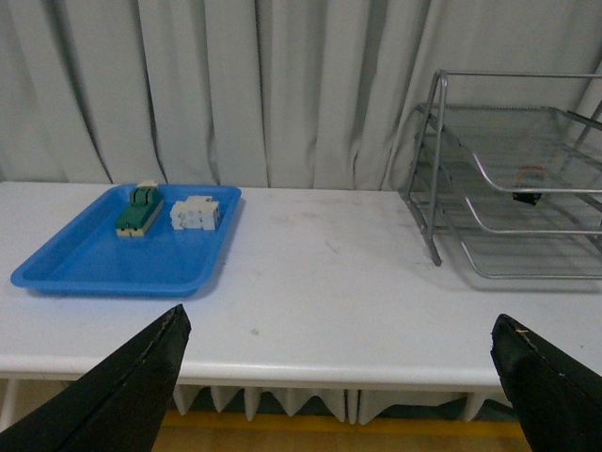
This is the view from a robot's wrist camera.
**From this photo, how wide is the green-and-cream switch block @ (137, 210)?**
About 2.2 inches

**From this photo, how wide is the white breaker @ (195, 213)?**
About 3.2 inches

